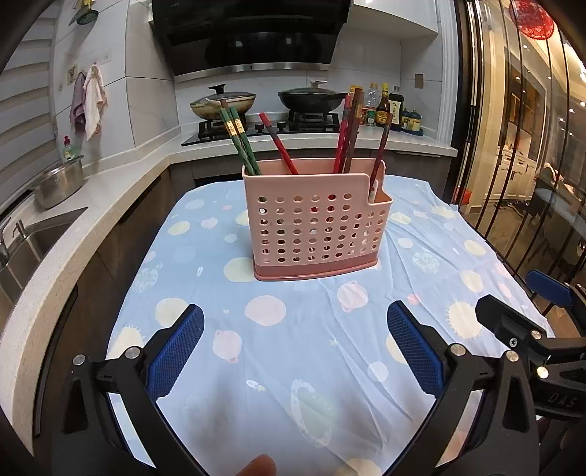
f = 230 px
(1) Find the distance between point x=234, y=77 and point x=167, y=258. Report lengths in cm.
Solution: 119.1
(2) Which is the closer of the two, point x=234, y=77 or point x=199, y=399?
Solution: point x=199, y=399
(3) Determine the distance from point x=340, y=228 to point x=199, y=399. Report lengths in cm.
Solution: 25.2
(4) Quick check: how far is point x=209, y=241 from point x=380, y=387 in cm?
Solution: 33.3
